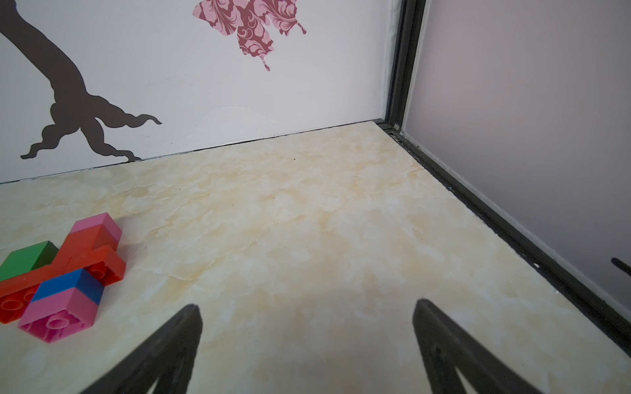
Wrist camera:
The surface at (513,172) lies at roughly 11.2in from the camera.
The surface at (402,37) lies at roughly 16.3in from the camera.
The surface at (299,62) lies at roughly 17.0in from the camera.
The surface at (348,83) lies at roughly 18.6in from the camera.
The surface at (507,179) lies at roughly 11.6in from the camera.
